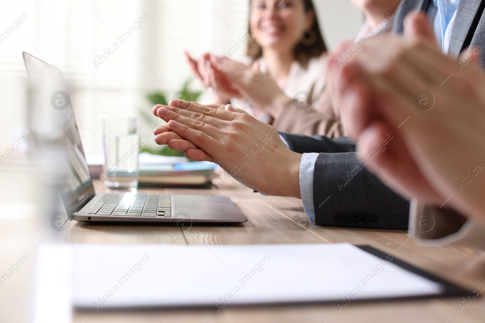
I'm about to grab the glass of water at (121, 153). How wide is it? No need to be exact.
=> Roughly 5 centimeters.
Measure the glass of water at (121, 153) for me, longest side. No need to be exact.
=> Roughly 11 centimeters.
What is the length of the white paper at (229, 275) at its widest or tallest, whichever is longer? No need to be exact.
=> Roughly 30 centimeters.
